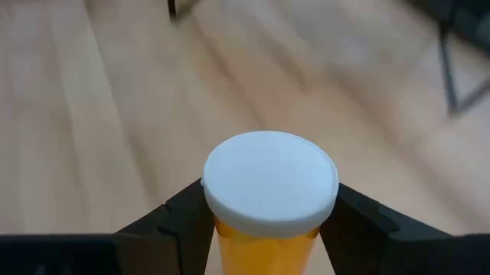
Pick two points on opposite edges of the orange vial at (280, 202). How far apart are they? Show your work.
Actual size ≈ 4.0 cm
Opposite edges: (207, 202), (334, 202)
Apparent size = 334 - 207 = 127 px
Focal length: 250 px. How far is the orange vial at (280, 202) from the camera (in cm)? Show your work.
Distance = focal length * actual size / apparent size = 250 * 4.0 / 127 = 7.9 cm
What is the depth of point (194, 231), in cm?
7.2
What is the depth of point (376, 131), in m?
0.282
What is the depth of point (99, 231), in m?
0.198
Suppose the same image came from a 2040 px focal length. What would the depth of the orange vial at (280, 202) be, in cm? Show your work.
Distance = focal length * actual size / apparent size = 2040 * 4.0 / 127 = 64.3 cm
